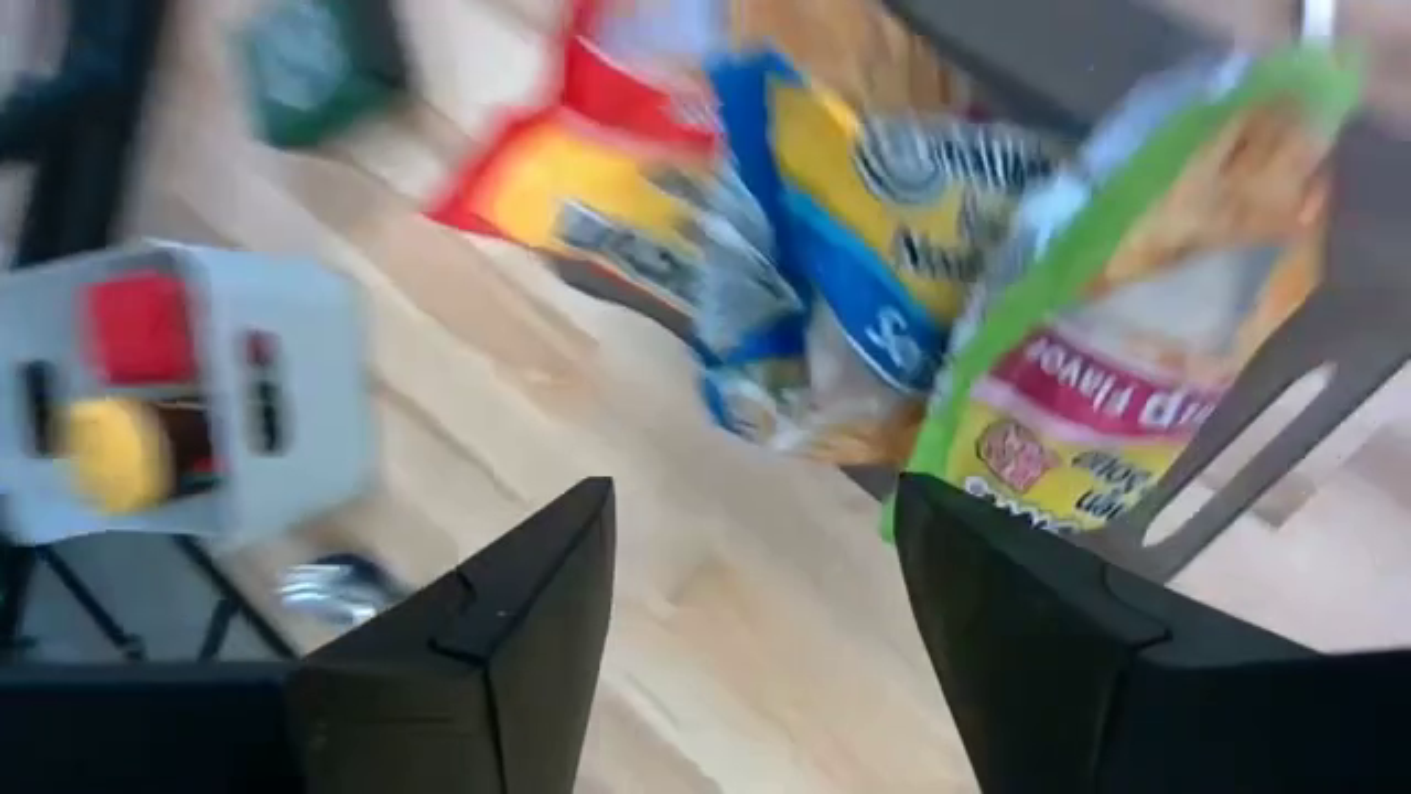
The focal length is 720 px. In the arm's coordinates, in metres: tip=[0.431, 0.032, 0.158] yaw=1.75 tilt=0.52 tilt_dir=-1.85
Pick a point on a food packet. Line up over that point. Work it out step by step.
Food packet: pixel (1154, 265)
Going straight down, the gripper lands at: (882, 432)
Gap right in the image ~ 0.053 m
Gap up in the image ~ 0.038 m
Image right, in the arm's axes = (cos(yaw), sin(yaw)) = (cos(1.75), sin(1.75)) = (-0.178, 0.984)
Image up, in the arm's axes = (-sin(yaw), cos(yaw)) = (-0.984, -0.178)
Move = gap right * image right + gap up * image up = 0.053 * (-0.178, 0.984) + 0.038 * (-0.984, -0.178) = (-0.047, 0.045) m
Goal = tip + move = (0.431, 0.032) + (-0.047, 0.045) = (0.384, 0.077) m
Distance to move = sqrt((-0.047)**2 + 0.045**2) = 0.065 m
Already lined up (within 0.02 m)? 0.065 >= 0.02, so no
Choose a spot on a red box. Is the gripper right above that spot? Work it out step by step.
Red box: pixel (139, 320)
Going straight down, the gripper lands at: (882, 432)
Gap right in the image ~ -0.317 m
Gap up in the image ~ 0.021 m
Image right, in the arm's axes = (cos(yaw), sin(yaw)) = (cos(1.75), sin(1.75)) = (-0.178, 0.984)
Image up, in the arm's axes = (-sin(yaw), cos(yaw)) = (-0.984, -0.178)
Move = gap right * image right + gap up * image up = -0.317 * (-0.178, 0.984) + 0.021 * (-0.984, -0.178) = (0.036, -0.316) m
Goal = tip + move = (0.431, 0.032) + (0.036, -0.316) = (0.467, -0.284) m
Distance to move = sqrt(0.036**2 + (-0.316)**2) = 0.318 m
Lined up (within 0.02 m)? 0.318 >= 0.02, so no
